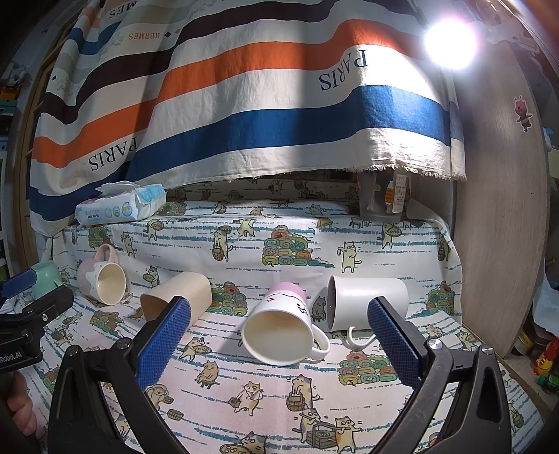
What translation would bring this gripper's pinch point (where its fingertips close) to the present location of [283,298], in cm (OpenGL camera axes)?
(0.3, -3.5, -11.0)

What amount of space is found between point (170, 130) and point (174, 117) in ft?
0.085

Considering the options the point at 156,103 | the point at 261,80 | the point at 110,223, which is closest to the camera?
the point at 261,80

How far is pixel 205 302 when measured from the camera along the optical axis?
1.032 ft

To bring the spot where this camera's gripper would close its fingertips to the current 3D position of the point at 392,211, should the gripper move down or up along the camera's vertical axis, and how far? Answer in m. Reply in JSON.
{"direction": "up", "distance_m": 0.074}

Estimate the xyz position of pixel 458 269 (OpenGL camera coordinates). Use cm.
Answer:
(30.9, -5.8, -27.1)

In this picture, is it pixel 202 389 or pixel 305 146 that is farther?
pixel 305 146

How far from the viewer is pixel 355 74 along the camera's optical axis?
22.3 cm

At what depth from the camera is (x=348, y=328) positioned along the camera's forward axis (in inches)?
10.19

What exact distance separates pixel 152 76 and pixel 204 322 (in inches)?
20.66

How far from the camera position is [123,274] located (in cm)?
34.2

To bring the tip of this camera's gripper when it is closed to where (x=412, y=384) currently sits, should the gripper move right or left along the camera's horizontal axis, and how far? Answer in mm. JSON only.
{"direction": "right", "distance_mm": 49}

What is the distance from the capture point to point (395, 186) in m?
0.284

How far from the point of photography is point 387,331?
0.082m

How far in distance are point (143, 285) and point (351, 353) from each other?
0.386 meters

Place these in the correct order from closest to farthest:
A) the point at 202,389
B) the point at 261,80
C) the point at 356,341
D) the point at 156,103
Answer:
the point at 202,389
the point at 356,341
the point at 261,80
the point at 156,103

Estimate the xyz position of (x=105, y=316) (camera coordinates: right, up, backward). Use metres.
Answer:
(-0.294, -0.137, -0.253)

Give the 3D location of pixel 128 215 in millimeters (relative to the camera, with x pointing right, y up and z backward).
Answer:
(-274, 36, -319)

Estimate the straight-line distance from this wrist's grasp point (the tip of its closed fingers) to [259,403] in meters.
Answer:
0.134

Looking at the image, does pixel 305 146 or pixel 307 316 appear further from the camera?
pixel 305 146

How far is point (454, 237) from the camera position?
0.294 metres

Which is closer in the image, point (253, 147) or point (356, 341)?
point (356, 341)

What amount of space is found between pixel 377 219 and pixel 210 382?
322mm

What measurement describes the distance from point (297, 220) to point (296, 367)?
0.677ft

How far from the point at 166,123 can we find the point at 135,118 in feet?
0.355

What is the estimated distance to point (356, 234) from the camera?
0.315 metres

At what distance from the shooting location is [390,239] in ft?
1.032
